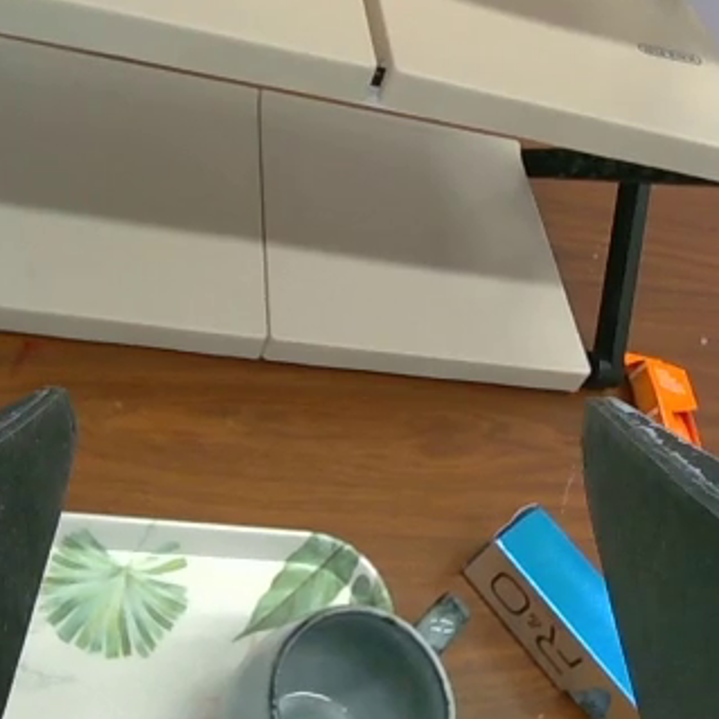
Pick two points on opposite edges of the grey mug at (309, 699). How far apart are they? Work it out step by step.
Actual size: about 9.6 cm
Edges: (224, 699), (454, 699)
Size in the image = 454 - 224 = 230 px
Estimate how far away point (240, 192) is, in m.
0.610
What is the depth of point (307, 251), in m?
0.595
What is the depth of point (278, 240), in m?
0.593
